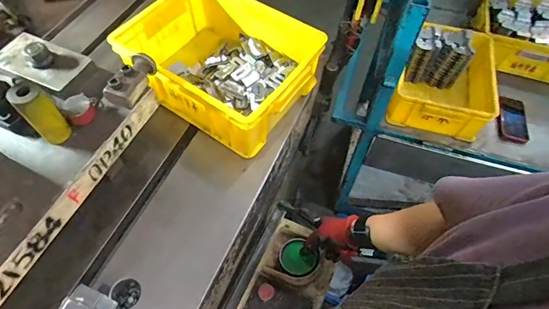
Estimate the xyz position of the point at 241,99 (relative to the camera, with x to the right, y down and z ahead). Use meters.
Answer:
(-0.063, -0.108, 0.688)

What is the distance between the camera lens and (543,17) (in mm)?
1109

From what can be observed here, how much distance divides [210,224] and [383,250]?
29.5 centimetres

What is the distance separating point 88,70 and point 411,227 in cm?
57.5

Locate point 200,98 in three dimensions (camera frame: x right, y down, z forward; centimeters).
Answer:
(-12.7, -9.5, 60.1)

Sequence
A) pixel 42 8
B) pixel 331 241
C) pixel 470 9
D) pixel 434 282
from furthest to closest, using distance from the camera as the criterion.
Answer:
pixel 470 9
pixel 42 8
pixel 331 241
pixel 434 282

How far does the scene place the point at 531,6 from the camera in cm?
113.2

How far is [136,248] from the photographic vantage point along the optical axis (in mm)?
588

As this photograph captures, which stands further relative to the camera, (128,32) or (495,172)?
(495,172)

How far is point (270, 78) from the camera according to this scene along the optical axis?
0.707m

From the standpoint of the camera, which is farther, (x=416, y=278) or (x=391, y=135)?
(x=391, y=135)

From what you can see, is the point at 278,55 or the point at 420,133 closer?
the point at 278,55

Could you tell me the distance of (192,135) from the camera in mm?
695

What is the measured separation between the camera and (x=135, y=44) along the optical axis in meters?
0.709

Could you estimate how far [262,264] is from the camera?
27.88 inches

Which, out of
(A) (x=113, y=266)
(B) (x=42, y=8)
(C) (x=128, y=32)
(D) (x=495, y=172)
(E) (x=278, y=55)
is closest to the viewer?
(A) (x=113, y=266)

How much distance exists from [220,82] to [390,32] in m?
0.837

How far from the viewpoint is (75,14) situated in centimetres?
85.2

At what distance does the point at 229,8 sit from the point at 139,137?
0.340m

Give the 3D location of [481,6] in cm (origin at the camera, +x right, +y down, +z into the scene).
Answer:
(71.4, -51.0, 121.8)

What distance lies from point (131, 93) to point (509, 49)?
3.723 feet

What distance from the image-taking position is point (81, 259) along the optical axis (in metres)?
0.588

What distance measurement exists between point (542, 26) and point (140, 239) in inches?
51.12
